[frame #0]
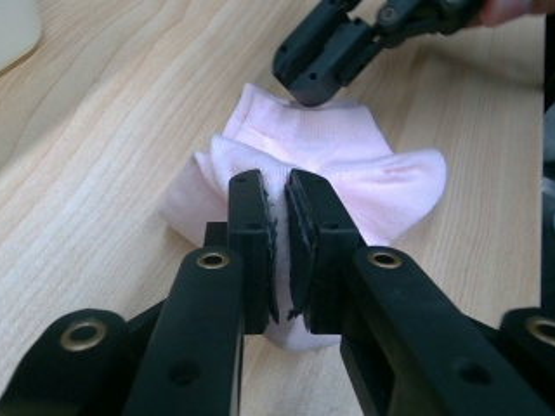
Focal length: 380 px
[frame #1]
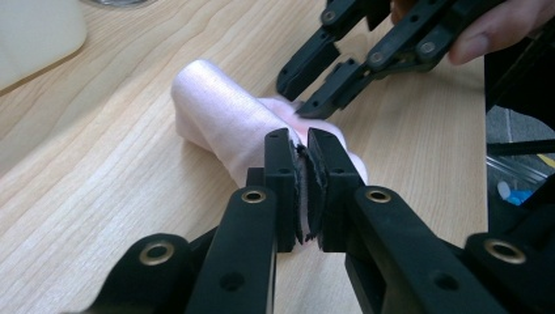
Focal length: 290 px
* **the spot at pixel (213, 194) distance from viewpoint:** 14.3cm
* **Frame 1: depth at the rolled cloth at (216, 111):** 11.0cm
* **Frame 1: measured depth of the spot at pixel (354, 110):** 19.9cm
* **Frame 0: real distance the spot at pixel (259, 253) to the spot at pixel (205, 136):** 11.8cm
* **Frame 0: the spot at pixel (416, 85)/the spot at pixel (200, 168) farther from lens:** The spot at pixel (416, 85)
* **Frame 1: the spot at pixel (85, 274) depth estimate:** 11.2cm
